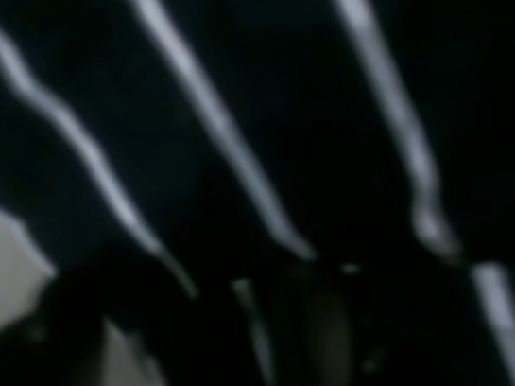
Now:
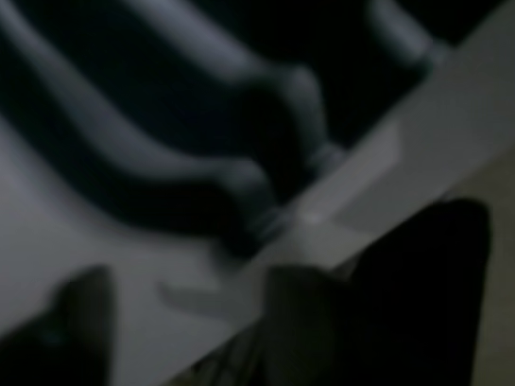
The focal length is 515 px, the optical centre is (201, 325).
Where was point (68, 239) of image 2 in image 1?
out of view
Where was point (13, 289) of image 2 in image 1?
out of view
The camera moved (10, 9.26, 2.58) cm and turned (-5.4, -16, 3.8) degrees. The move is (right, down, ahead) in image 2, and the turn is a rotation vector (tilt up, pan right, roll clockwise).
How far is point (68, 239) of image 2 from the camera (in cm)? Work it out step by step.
In image 1: out of view, so can't triangulate
Depth by eye ≈ 19.5 cm
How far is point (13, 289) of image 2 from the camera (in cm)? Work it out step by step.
In image 1: out of view, so can't triangulate
Depth by eye ≈ 24.6 cm
